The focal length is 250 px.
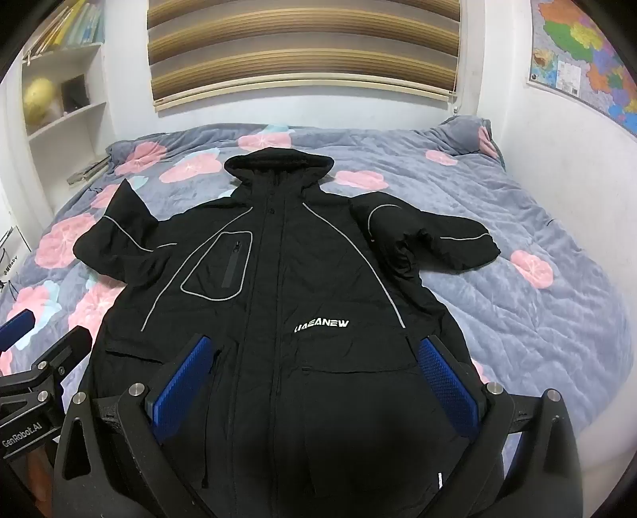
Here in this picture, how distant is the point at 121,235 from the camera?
1.197 feet

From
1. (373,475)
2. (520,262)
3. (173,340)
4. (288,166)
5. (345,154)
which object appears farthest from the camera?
(345,154)

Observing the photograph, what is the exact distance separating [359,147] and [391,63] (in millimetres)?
430

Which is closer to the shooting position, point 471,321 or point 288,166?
point 471,321

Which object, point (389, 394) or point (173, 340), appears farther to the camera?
point (173, 340)

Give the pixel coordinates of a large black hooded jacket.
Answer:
(287, 279)

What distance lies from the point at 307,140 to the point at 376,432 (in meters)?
0.932

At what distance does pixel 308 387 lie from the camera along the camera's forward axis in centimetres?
24.7

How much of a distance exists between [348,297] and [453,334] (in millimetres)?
158

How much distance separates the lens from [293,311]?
33.1cm

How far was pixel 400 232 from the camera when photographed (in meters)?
0.334

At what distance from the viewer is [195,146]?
0.877 meters

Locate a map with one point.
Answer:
(589, 60)

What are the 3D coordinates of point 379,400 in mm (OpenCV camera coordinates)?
(67, 145, 233)

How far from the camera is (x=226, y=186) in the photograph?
0.630 m

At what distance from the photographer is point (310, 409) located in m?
0.228

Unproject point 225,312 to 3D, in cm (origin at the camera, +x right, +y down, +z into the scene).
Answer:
(-12.9, 6.5, 32.7)

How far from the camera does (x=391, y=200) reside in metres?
0.441

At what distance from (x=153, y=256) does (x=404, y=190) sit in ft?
2.021
